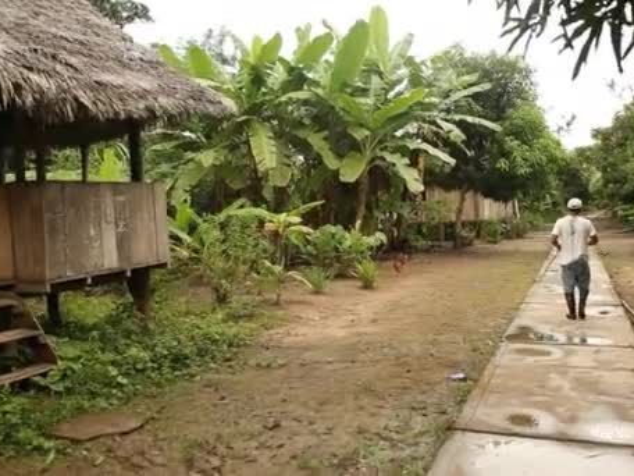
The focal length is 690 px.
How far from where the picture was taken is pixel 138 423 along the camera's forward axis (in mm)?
4923

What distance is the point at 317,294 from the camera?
11.6m

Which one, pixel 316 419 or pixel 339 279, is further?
pixel 339 279

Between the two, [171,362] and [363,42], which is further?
[363,42]

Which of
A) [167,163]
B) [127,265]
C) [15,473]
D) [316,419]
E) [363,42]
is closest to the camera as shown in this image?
[15,473]

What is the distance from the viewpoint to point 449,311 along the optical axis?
978 centimetres

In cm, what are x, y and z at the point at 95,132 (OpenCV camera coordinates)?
(-283, -134, 871)

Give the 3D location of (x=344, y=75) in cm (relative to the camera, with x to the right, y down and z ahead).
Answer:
(52, -314, 1329)

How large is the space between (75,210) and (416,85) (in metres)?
10.6

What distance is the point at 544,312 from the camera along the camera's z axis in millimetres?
9134

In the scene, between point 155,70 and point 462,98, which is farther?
point 462,98

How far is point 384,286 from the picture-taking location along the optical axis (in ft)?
42.3

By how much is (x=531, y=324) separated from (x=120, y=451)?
541 cm

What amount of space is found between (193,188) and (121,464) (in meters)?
11.6

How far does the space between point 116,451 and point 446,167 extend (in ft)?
54.2

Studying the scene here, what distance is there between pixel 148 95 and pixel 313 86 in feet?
23.8

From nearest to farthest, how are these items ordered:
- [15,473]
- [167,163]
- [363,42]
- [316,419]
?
[15,473]
[316,419]
[363,42]
[167,163]

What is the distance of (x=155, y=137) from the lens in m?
15.7

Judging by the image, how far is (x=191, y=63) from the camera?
43.0 ft

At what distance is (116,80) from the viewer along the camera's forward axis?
6574mm

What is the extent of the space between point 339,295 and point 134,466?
759cm

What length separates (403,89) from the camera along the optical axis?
52.4 feet

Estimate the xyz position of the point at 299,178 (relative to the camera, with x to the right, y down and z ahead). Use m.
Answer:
(-0.40, -1.37, 15.84)
